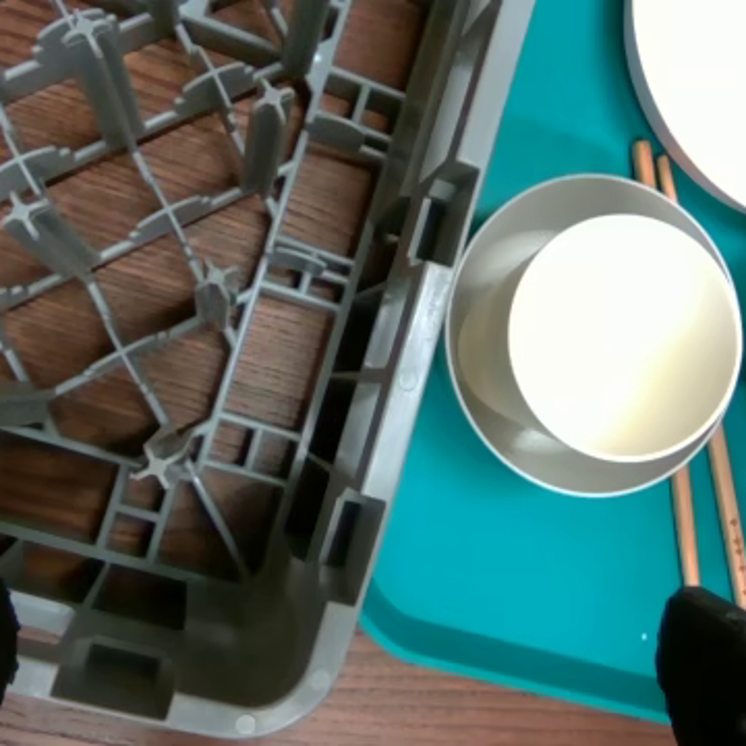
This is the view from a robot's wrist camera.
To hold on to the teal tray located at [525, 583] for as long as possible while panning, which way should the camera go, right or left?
Right.
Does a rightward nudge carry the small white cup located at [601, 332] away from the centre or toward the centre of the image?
Away from the centre.
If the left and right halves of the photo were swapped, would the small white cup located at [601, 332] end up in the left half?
Yes.
